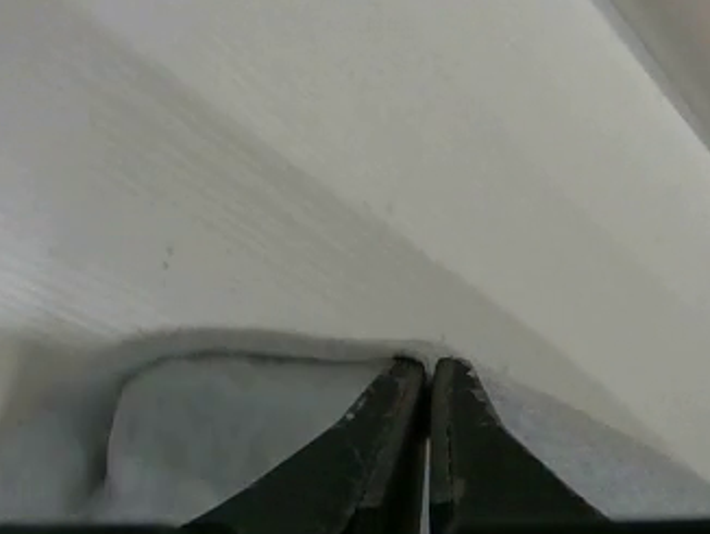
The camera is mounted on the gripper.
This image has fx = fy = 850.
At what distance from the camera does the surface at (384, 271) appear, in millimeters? 330mm
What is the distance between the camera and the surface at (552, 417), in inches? 15.2in
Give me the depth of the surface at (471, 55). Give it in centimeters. 37.0cm
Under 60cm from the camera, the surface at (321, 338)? Yes
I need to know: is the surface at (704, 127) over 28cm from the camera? Yes
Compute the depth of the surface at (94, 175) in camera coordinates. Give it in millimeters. 264mm
